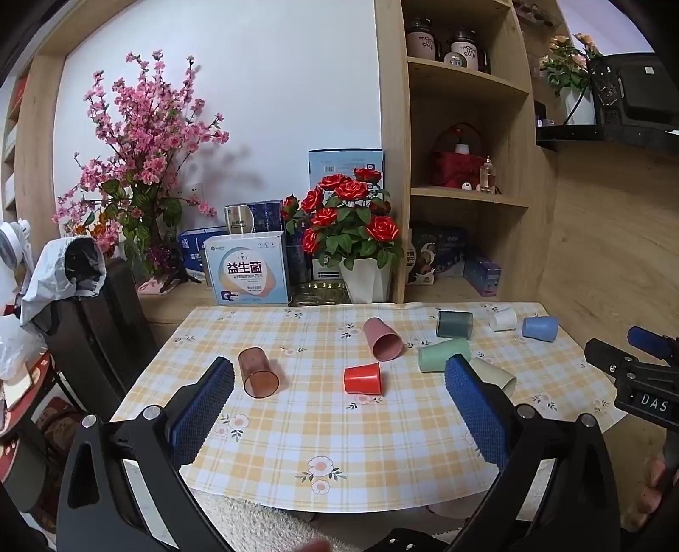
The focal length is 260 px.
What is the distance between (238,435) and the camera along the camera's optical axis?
379 mm

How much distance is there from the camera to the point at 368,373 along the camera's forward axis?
458 mm

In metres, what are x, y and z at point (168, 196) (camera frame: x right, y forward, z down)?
(-0.715, 0.896, -0.363)

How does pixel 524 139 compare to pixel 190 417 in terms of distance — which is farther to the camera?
pixel 524 139

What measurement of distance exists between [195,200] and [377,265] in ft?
2.607

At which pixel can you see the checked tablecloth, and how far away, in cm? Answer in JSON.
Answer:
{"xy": [323, 429], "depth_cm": 40.2}

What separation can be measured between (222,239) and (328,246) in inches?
15.16

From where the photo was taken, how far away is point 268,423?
411 millimetres

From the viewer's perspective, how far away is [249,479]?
0.991 feet

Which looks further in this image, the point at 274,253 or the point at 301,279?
the point at 301,279

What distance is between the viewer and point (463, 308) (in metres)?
0.754

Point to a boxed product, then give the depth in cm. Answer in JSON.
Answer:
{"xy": [246, 270], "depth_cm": 82.7}

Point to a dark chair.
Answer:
(98, 323)

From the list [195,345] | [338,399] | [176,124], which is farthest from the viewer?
[176,124]

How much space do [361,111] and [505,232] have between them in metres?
0.705

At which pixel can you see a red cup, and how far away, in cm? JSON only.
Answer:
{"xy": [362, 378], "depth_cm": 45.4}

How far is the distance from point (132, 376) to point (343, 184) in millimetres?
913

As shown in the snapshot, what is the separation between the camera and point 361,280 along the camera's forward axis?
29.82 inches

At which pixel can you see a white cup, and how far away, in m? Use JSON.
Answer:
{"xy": [503, 319], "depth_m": 0.614}

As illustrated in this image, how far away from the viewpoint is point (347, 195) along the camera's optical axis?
0.584m

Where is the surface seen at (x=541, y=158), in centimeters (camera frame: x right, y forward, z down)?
(64.1, 56.3, -38.8)

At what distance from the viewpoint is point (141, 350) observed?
2.366 feet

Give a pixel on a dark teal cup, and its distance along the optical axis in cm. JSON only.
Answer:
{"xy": [455, 324], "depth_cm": 60.3}
